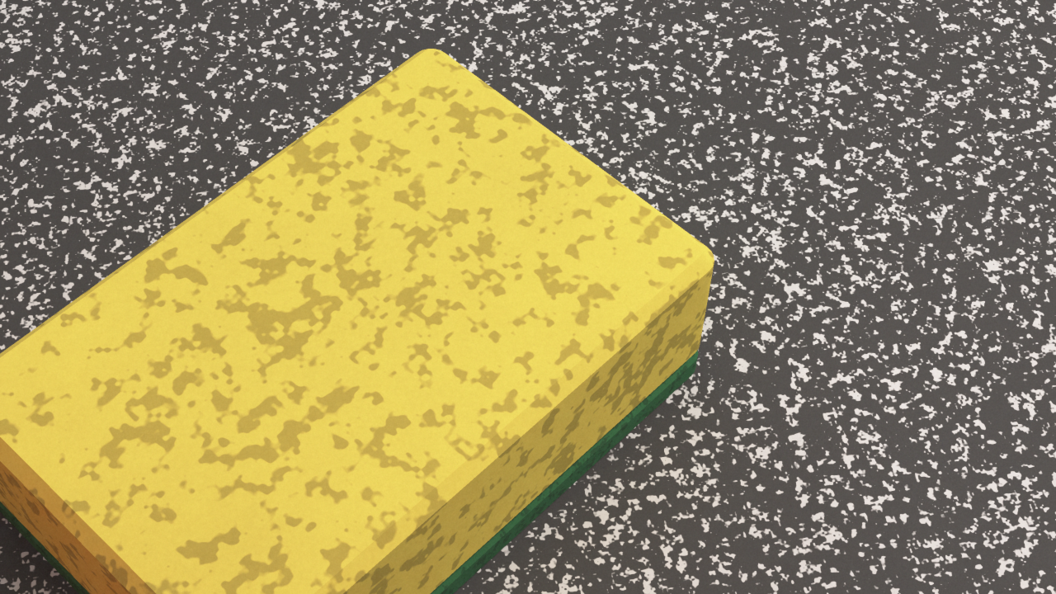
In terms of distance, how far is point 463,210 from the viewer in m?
0.274

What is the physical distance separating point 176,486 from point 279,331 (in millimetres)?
29

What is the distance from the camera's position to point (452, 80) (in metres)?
0.290

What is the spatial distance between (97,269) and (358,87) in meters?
0.061

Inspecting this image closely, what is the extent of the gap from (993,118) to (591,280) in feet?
0.348

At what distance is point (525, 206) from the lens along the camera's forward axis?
0.275 metres

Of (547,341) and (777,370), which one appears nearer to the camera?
(547,341)

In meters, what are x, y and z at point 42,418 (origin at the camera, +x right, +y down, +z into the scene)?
(-0.070, 0.017, 0.251)

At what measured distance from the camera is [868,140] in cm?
32.7

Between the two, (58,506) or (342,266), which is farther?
(342,266)

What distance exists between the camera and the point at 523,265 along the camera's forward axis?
0.268 metres

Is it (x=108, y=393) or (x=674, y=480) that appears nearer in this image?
(x=108, y=393)

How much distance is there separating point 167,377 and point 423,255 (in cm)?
4.3

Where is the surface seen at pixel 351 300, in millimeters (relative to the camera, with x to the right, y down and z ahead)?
(-27, 1, 264)

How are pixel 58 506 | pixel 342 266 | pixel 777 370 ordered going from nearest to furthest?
pixel 58 506
pixel 342 266
pixel 777 370

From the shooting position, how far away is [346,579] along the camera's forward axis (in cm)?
23.8

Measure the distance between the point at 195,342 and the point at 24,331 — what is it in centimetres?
5.5

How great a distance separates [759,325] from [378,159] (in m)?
0.073

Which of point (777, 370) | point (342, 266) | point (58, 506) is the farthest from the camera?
point (777, 370)

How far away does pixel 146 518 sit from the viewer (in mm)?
242

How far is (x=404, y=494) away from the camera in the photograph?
0.245m

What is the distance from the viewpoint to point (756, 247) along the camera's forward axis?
0.312 m

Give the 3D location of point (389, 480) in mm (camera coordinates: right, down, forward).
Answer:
(-19, 26, 246)
